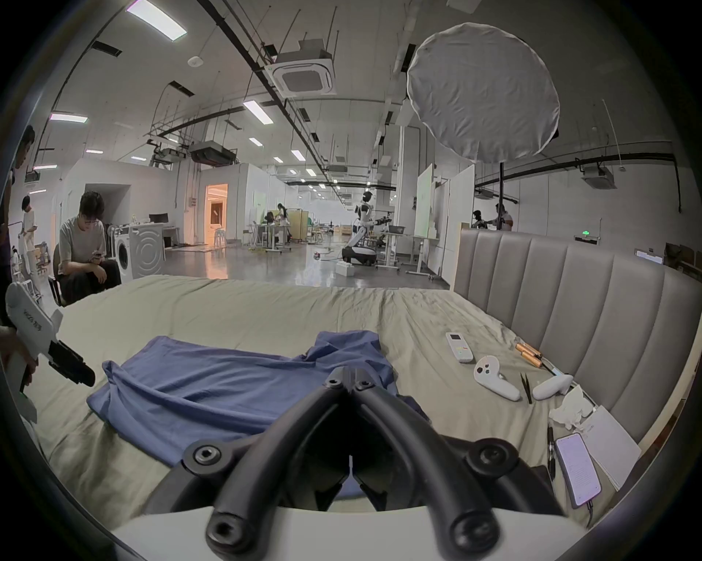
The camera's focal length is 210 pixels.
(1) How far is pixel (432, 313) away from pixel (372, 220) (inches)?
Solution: About 142.6 in.
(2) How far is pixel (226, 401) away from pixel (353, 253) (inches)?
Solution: About 154.0 in.
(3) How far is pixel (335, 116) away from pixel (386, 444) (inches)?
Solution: About 305.1 in.
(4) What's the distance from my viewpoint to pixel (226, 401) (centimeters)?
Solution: 28.7 cm from the camera.
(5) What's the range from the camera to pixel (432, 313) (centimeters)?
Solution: 75.1 cm, roughly.
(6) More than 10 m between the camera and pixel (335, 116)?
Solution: nope
